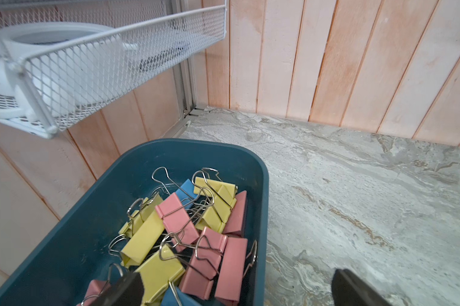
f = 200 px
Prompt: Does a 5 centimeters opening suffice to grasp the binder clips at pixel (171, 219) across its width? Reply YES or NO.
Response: YES

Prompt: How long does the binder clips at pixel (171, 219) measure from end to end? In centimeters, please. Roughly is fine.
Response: 5 centimeters

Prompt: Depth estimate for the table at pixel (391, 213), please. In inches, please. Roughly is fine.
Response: 10 inches

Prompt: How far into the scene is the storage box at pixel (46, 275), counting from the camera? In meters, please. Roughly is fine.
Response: 0.15 meters

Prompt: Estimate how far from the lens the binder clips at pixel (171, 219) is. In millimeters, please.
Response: 209 millimeters

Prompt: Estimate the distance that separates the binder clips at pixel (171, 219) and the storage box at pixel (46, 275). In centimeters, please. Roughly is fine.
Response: 10 centimeters

